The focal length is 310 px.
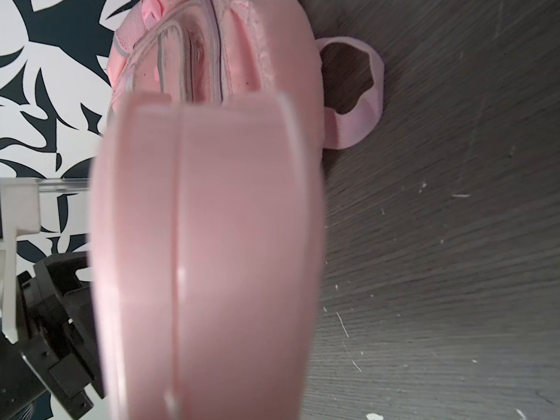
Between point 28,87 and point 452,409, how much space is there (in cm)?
72.4

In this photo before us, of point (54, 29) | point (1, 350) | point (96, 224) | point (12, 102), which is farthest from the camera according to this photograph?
point (12, 102)

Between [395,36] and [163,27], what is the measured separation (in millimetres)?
164

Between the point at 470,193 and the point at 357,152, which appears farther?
the point at 357,152

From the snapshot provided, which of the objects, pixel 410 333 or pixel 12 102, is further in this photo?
pixel 12 102

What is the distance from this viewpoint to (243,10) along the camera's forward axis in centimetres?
18.4

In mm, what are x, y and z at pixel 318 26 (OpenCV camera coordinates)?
(24, -125, 238)

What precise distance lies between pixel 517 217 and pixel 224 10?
7.36 inches

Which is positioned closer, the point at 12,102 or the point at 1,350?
the point at 1,350

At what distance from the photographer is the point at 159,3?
24.6 centimetres

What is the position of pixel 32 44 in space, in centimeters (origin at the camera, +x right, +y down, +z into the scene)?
(-41.3, -26.3, 43.2)

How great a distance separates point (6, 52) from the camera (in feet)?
1.390

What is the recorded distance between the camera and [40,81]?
0.498 m

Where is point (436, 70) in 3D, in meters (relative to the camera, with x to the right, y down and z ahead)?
(0.077, -0.068, 0.187)

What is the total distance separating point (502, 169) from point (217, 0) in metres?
0.184

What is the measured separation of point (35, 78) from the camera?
48.7 centimetres

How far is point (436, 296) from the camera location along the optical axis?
19.4cm

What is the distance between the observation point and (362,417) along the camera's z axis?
9.20 inches

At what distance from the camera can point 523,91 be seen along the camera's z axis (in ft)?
0.539

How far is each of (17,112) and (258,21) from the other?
64.7 centimetres

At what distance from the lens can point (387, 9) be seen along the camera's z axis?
20.2 cm

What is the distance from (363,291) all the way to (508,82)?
128mm

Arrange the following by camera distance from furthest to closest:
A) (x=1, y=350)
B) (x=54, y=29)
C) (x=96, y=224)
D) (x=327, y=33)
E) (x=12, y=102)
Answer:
(x=12, y=102)
(x=54, y=29)
(x=327, y=33)
(x=1, y=350)
(x=96, y=224)
